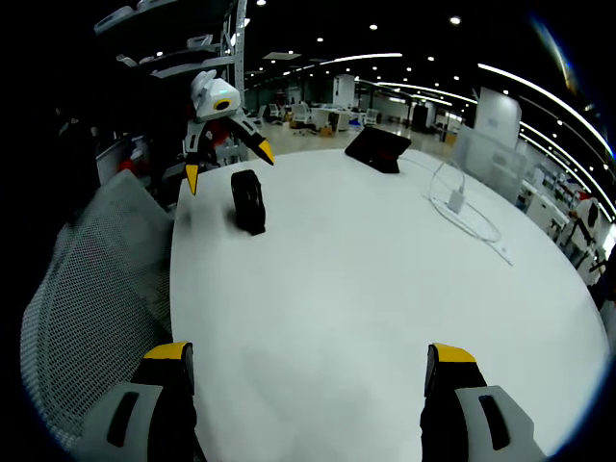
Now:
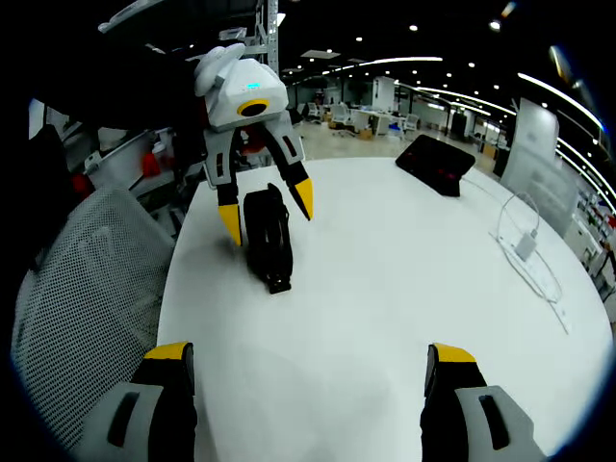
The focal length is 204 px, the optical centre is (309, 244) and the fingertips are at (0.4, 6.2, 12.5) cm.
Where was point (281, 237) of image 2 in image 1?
[257, 196]
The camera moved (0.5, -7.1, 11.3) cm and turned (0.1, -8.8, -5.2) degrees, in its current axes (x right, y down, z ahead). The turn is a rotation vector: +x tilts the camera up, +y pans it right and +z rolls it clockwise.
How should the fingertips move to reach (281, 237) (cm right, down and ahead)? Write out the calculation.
Match in image 1: (257, 196)
Lens distortion: too large to triangulate
Depth by eye ≈ 22.5 cm
Right of the camera = (x - centre x) * depth / focal length = (281 - 309) * 22.5 / 204 = -3.1 cm
Down from the camera = (y - centre y) * depth / focal length = (237 - 244) * 22.5 / 204 = -0.8 cm
Offset = (right, down, depth) - fingertips = (-3.1, -0.8, 22.5) - (0.4, 6.2, 12.5) = (-3.5, -7.0, 10.0) cm
Would closing now pinch that exact spot? no
